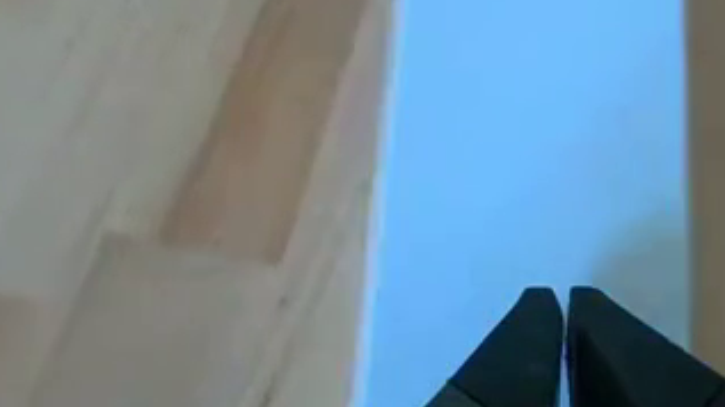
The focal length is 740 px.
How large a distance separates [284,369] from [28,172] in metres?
0.086

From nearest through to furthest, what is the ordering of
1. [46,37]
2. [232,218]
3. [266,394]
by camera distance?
[266,394] → [232,218] → [46,37]

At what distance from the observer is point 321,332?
0.180m

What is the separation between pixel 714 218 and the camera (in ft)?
0.629

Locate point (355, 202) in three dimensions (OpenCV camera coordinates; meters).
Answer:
(-0.001, 0.000, 0.197)

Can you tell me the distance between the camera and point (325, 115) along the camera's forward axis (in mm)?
211

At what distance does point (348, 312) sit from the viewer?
0.183 metres

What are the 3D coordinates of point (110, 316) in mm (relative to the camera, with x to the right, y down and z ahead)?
(-57, 26, 185)

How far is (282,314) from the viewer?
18.3cm

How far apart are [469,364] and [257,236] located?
0.402 feet

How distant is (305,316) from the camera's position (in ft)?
0.599

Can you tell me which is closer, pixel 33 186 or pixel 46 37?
pixel 33 186

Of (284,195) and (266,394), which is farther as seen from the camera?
(284,195)

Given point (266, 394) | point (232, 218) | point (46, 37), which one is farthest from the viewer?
point (46, 37)

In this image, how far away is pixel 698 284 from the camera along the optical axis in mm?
183

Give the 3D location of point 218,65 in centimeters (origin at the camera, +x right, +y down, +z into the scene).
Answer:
(-4.0, -4.0, 22.1)

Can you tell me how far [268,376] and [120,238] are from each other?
52 millimetres

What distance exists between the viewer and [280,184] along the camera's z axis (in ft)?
0.659

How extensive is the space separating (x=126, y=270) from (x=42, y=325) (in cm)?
2.1

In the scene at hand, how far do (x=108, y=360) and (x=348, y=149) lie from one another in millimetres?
78

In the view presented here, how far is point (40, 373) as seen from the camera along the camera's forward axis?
0.178m

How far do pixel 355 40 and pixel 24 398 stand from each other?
0.126 metres
